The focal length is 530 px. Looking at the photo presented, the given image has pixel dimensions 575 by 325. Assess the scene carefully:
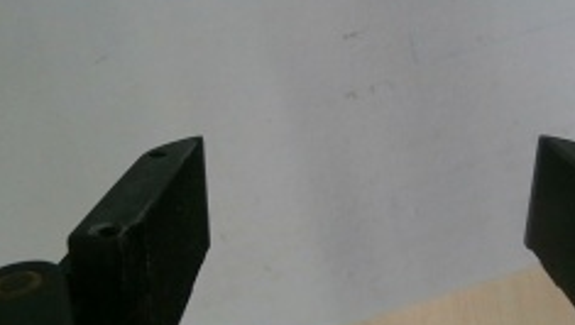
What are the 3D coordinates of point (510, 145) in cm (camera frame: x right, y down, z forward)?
(11.1, -0.9, 25.7)

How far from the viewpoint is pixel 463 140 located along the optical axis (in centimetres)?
25.5

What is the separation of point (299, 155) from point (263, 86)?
0.119ft

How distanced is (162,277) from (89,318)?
12mm

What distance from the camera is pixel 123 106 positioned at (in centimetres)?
24.0

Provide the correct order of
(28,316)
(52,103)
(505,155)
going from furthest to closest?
(505,155) > (52,103) > (28,316)

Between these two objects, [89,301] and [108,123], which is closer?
[89,301]

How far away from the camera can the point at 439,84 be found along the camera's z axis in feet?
0.812

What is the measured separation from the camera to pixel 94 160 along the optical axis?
0.803 ft

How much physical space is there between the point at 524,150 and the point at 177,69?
172 mm

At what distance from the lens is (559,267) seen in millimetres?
92

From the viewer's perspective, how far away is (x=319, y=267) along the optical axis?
0.868 feet

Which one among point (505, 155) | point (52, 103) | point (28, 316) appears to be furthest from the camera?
point (505, 155)

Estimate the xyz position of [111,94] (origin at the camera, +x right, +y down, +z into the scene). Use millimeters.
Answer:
(-77, -30, 238)

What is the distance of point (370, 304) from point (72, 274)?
219 millimetres

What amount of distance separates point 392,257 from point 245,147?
92 millimetres

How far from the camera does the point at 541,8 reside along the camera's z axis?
242 mm

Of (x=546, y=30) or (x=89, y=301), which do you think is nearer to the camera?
(x=89, y=301)

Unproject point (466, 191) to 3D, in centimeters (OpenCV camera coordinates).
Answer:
(8.9, 1.5, 26.1)

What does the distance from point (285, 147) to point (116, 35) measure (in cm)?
8.9

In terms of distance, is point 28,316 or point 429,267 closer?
point 28,316

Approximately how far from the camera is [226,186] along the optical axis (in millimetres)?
252

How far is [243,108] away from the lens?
0.244 m
